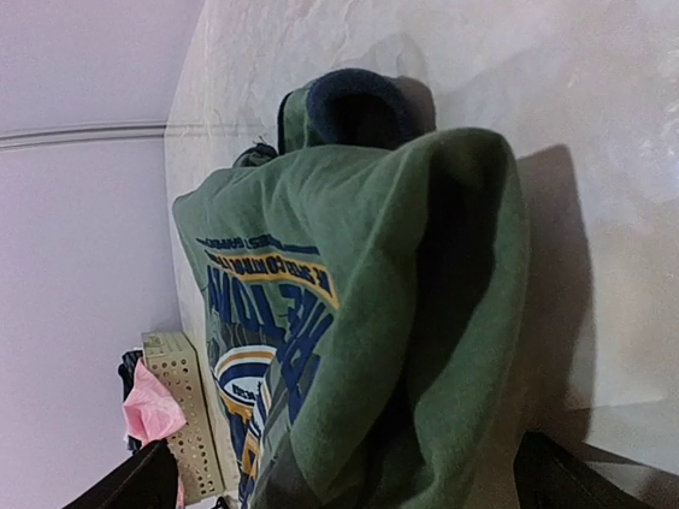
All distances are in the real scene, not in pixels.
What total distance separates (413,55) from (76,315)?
0.81 meters

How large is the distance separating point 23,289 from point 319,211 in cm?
82.1

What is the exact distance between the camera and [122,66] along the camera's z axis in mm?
519

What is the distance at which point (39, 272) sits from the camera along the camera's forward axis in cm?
65.8

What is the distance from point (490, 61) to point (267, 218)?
0.291 feet

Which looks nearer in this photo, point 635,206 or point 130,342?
point 635,206

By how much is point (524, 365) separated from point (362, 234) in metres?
0.06

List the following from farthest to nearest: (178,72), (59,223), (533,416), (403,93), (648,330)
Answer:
(59,223)
(178,72)
(403,93)
(533,416)
(648,330)

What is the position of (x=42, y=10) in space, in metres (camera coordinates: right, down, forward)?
(-0.351, -0.288, 0.336)

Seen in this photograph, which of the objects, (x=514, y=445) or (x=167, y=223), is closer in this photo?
(x=514, y=445)

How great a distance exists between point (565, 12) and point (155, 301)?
32.55 inches

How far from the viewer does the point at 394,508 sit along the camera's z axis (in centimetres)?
8.2

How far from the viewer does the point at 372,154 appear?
103 millimetres

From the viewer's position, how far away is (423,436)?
79 millimetres

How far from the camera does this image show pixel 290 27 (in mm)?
196

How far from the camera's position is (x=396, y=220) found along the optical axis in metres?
0.08

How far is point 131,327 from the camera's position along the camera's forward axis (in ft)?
2.43

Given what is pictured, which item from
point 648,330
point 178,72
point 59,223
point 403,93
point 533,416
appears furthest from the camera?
point 59,223

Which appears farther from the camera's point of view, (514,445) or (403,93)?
(403,93)

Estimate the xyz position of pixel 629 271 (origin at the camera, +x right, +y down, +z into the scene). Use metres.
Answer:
(0.060, 0.003, 0.070)

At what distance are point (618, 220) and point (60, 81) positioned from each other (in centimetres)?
71.2

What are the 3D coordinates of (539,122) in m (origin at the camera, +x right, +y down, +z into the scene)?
(0.047, -0.031, 0.085)

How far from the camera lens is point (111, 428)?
692 mm
